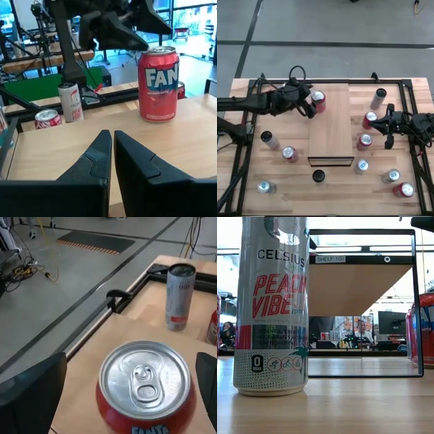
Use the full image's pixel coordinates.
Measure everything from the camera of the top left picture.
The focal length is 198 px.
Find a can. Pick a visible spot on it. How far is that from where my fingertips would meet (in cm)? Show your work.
Where the fingertips would meet: at (116, 141), depth ~ 10.9 cm
Can: at (158, 84), depth ~ 31.0 cm
Forward = object depth - fingertip depth = 31.0 - 10.9 = 20.1 cm
Right of the fingertips ~ 8.6 cm
Down from the fingertips ~ -5.5 cm
Total distance = sqrt(forward**2 + right**2 + down**2) = sqrt(20.1**2 + 8.6**2 + (-5.5)**2) = 22.5 cm
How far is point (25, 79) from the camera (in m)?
1.922
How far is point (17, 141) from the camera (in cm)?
35.3
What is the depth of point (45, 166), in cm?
28.4
